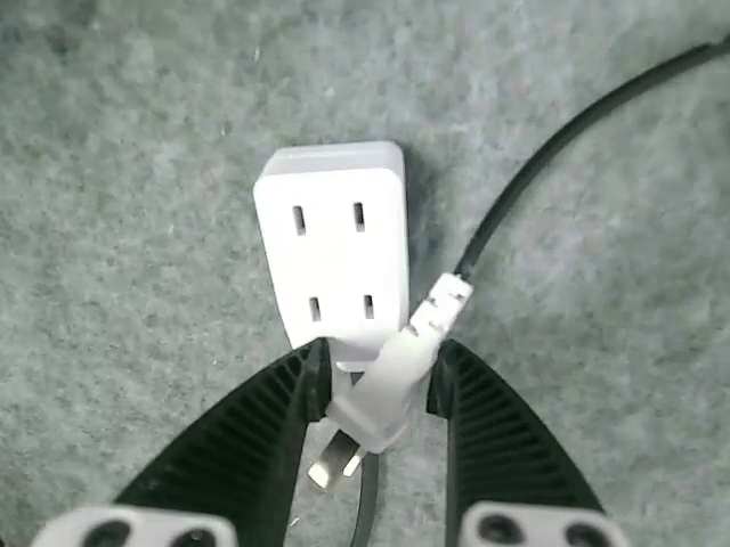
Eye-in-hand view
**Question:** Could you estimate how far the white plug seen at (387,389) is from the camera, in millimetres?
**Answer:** Maybe 114mm.

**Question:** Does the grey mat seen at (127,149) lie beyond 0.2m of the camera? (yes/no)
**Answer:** no

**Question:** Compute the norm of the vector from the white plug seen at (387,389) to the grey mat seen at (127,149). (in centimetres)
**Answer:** It's about 8.0cm.

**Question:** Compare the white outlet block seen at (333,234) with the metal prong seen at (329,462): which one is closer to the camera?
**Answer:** The white outlet block.

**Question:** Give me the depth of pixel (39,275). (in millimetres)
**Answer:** Roughly 134mm from the viewpoint.

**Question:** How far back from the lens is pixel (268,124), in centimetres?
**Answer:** Depth: 11.2cm.

